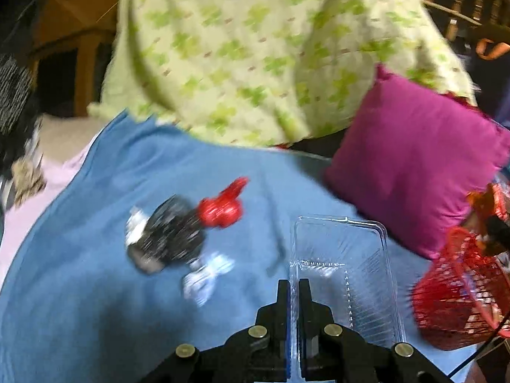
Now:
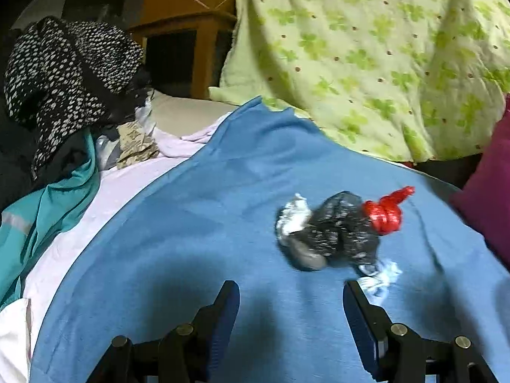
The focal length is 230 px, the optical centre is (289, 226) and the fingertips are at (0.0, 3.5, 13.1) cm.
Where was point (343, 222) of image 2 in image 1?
[170, 227]
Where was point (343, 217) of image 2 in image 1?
[170, 222]
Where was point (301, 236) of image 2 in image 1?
[137, 246]
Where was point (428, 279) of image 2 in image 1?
[268, 264]
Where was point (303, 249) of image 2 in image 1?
[139, 256]
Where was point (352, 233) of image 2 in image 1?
[179, 235]
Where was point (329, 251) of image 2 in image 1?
[161, 255]
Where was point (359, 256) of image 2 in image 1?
[180, 255]
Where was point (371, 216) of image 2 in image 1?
[204, 213]
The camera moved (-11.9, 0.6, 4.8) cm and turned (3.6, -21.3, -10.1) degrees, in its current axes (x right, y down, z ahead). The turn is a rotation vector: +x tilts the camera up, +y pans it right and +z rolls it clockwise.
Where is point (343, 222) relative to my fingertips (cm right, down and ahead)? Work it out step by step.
Match in image 1: (170, 227)
Lens distortion: too large to triangulate
Depth by eye ~ 28.5 cm
Right of the camera = (x - centre x) * depth / focal length = (343 - 289) * 28.5 / 230 = 6.7 cm
Down from the camera = (y - centre y) * depth / focal length = (222 - 226) * 28.5 / 230 = -0.5 cm
Offset = (right, down, depth) - fingertips = (6.7, -0.5, 28.5) - (0.0, 3.5, 13.1) = (6.7, -4.0, 15.4) cm
Between the fingers? no
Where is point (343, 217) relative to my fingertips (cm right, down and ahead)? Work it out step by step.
Match in image 1: (170, 222)
Lens distortion: too large to triangulate
Depth by eye ~ 29.0 cm
Right of the camera = (x - centre x) * depth / focal length = (343 - 289) * 29.0 / 230 = 6.8 cm
Down from the camera = (y - centre y) * depth / focal length = (217 - 226) * 29.0 / 230 = -1.1 cm
Offset = (right, down, depth) - fingertips = (6.8, -1.1, 29.0) - (0.0, 3.5, 13.1) = (6.8, -4.6, 15.9) cm
Between the fingers? no
